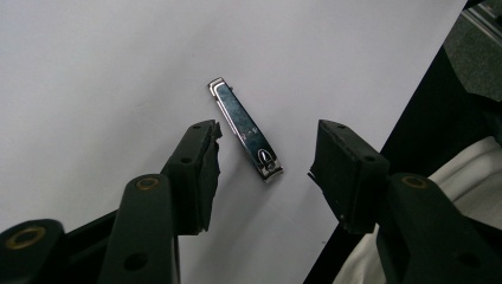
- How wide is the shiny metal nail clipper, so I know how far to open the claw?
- 1.1 centimetres.
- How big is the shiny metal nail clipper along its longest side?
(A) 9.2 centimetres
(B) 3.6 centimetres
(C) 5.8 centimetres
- C
